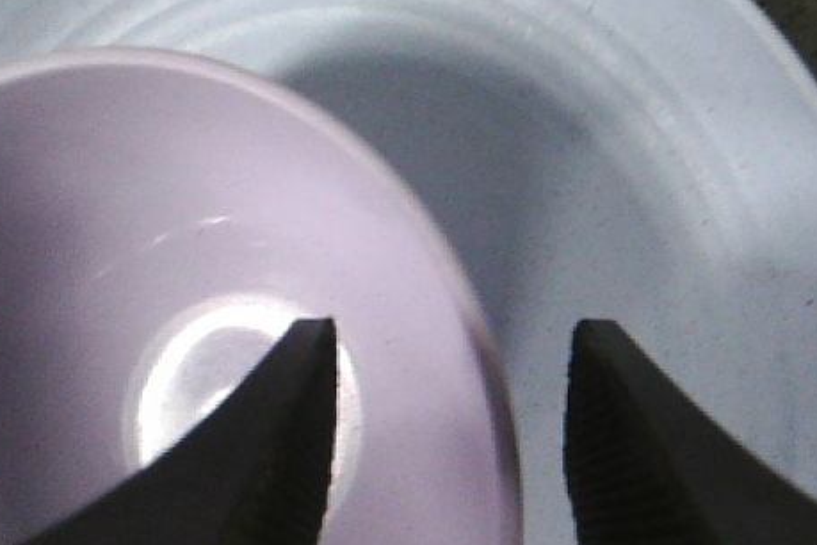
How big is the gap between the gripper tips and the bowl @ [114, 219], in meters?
0.078

